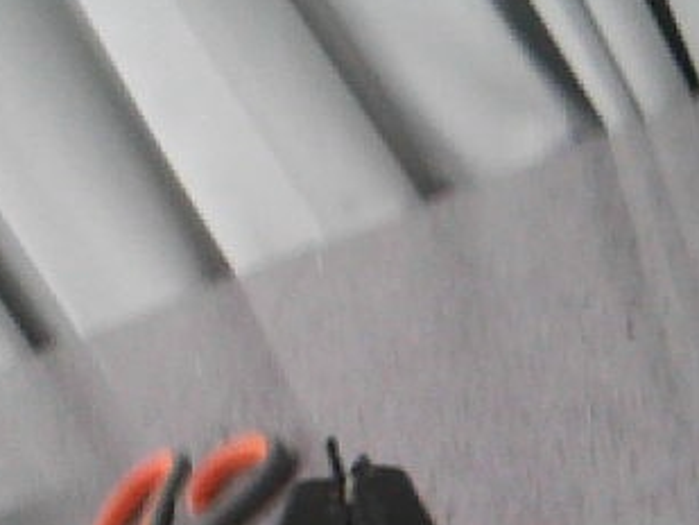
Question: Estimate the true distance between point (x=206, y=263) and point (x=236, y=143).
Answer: 3.8 in

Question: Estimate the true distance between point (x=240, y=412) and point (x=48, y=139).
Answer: 11.4 in

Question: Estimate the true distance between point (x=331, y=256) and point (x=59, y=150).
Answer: 7.5 in

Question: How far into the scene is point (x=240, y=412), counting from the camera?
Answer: 19.1 in

